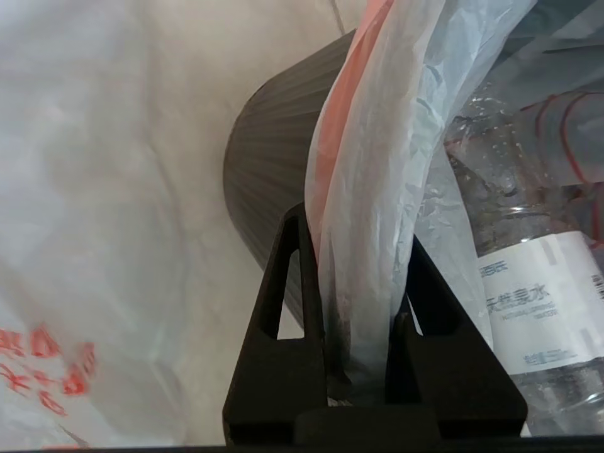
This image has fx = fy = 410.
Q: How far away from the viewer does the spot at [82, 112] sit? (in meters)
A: roughly 0.290 m
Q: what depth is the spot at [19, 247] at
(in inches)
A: roughly 10.0 in
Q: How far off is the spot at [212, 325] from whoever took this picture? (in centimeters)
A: roughly 39.0 cm
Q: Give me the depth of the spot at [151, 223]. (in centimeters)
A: roughly 33.7 cm
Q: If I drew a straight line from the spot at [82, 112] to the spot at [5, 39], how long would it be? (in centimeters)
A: roughly 6.5 cm
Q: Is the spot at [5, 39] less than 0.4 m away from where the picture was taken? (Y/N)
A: Y
